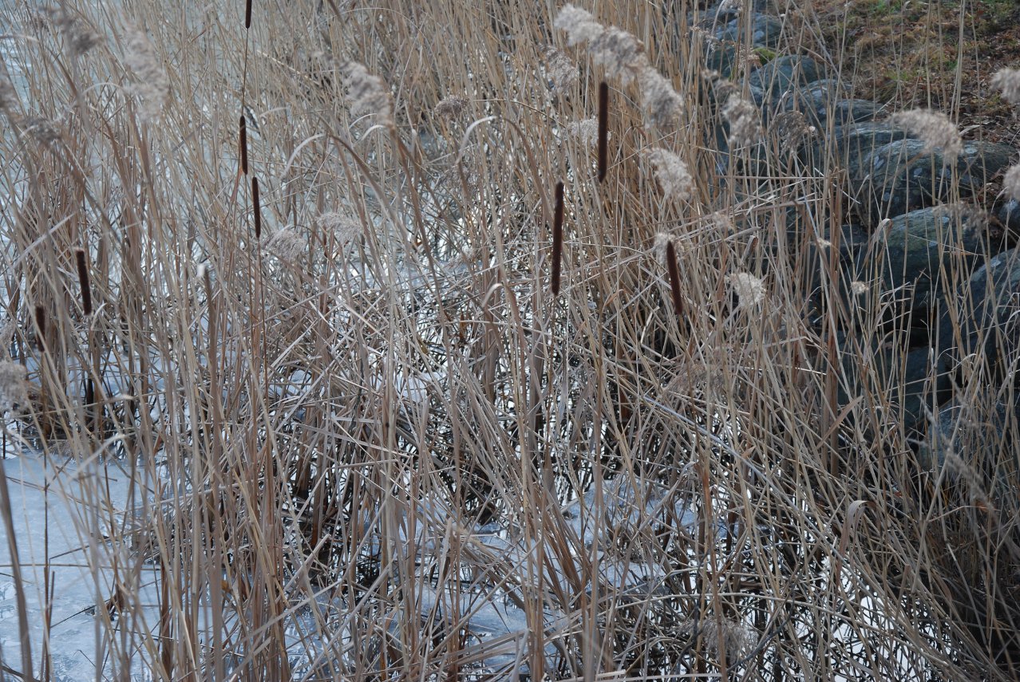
What's farther from the viewpoint: the fluffy seed head at x=147, y=74 or the gray rock at x=921, y=176? Reply in plain English.
The gray rock, I'd say.

